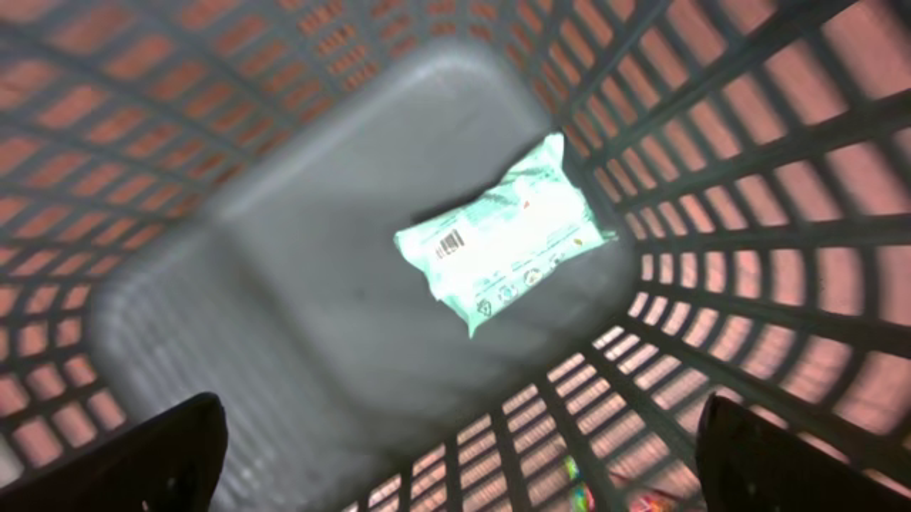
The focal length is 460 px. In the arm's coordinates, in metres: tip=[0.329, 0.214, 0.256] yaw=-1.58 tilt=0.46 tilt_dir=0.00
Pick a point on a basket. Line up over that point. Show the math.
Basket: pixel (235, 132)
Where the gripper would land: (459, 308)
Error right in the image ~ -0.141 m
Error up in the image ~ 0.113 m
Image right, in the arm's axes = (cos(yaw), sin(yaw)) = (cos(-1.58), sin(-1.58)) = (-0.009, -1.000)
Image up, in the arm's axes = (-sin(yaw), cos(yaw)) = (1.000, -0.009)
Move = error right * image right + error up * image up = -0.141 * (-0.009, -1.000) + 0.113 * (1.000, -0.009) = (0.114, 0.140) m
New position = tip + move = (0.329, 0.214) + (0.114, 0.140) = (0.443, 0.354) m
Length of the move = sqrt(0.114**2 + 0.140**2) = 0.181 m
Already lined up (within 0.02 m)? 0.181 >= 0.02, so no
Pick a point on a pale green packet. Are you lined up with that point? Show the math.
Pale green packet: pixel (488, 248)
Where the gripper would land: (459, 308)
Error right in the image ~ 0.021 m
Error up in the image ~ 0.042 m
Image right, in the arm's axes = (cos(yaw), sin(yaw)) = (cos(-1.58), sin(-1.58)) = (-0.009, -1.000)
Image up, in the arm's axes = (-sin(yaw), cos(yaw)) = (1.000, -0.009)
Move = error right * image right + error up * image up = 0.021 * (-0.009, -1.000) + 0.042 * (1.000, -0.009) = (0.042, -0.021) m
New position = tip + move = (0.329, 0.214) + (0.042, -0.021) = (0.371, 0.193) m
Length of the move = sqrt(0.042**2 + (-0.021)**2) = 0.047 m
Lined up (within 0.02 m)? 0.047 >= 0.02, so no
